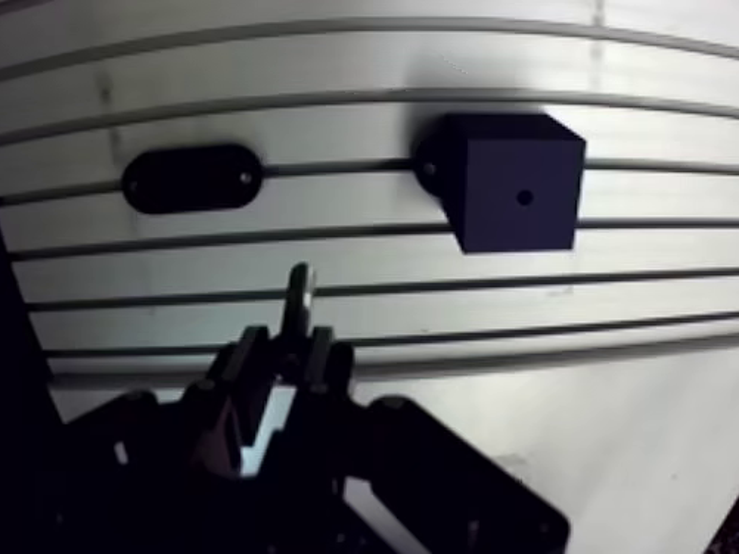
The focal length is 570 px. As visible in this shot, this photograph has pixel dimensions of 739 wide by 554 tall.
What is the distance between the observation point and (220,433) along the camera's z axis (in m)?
0.12

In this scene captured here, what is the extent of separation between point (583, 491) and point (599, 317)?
232 mm

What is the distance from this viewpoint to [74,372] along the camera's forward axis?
46.6 centimetres

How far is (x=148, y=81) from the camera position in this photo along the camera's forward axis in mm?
351

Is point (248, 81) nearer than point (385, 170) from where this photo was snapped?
Yes

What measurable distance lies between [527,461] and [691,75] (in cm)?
39.4

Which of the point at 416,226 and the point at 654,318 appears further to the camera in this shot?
the point at 654,318

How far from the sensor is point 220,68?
0.35m

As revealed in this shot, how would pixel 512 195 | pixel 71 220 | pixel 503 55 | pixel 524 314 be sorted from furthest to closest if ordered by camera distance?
pixel 524 314 > pixel 71 220 > pixel 503 55 > pixel 512 195

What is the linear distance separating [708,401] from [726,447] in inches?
4.02

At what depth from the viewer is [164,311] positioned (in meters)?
0.44

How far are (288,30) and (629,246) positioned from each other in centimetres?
31.4

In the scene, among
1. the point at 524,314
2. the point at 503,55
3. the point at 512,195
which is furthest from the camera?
the point at 524,314

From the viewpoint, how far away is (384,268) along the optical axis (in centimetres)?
43.2

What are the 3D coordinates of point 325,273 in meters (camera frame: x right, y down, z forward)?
(-0.034, -0.003, 0.432)

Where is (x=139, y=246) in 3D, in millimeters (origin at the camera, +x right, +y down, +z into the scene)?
(-180, -24, 417)

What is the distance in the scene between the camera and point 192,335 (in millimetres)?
452

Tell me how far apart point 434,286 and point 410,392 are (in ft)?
0.32

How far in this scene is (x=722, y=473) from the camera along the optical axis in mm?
574

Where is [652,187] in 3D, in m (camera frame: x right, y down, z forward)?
(0.225, -0.073, 0.408)

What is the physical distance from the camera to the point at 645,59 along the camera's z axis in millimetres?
357

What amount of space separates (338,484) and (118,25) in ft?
1.16

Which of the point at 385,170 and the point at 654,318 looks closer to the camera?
the point at 385,170
